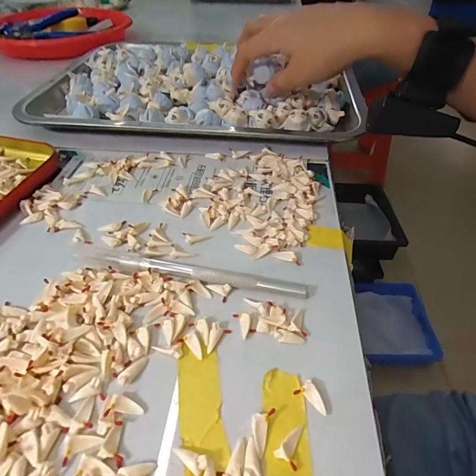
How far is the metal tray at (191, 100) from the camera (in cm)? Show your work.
Edges: (15, 104), (367, 122)
Actual size across the line of sight ~ 41.5 cm
Size in pixels = sqrt((367 - 15)**2 + (122 - 104)**2) = 352 px
Focal length ~ 360 px
Depth = focal length * actual size / size in pixels = 360 * 41.5 / 352 = 42.4 cm
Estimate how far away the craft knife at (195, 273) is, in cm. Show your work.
Edges: (80, 252), (308, 294)
Actual size across the line of sight ~ 14.3 cm
Size in pixels = sqrt((308 - 80)**2 + (294 - 252)**2) = 232 px
Depth = focal length * actual size / size in pixels = 360 * 14.3 / 232 = 22.2 cm
